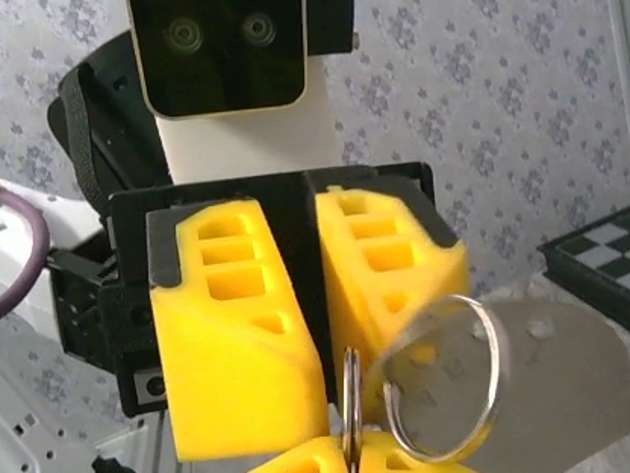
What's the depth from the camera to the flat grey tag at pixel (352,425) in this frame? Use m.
The depth is 0.088 m.
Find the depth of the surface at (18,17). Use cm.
65.9 cm, roughly.
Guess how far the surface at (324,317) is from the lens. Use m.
It's about 0.167 m away.
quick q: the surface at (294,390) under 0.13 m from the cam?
yes
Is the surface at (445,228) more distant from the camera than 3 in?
yes
